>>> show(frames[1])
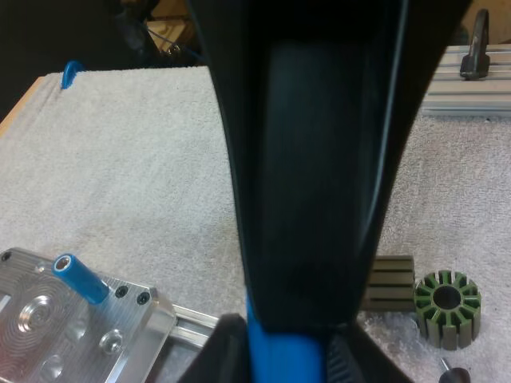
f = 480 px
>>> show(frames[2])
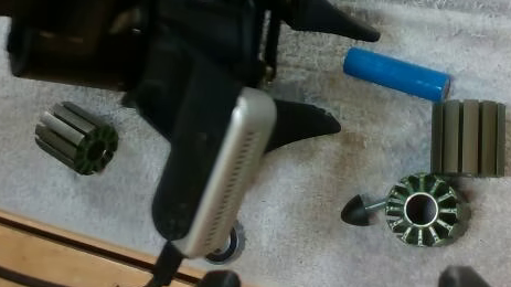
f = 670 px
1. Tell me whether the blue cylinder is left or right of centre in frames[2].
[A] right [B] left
A
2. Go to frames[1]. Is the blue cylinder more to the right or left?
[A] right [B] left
B
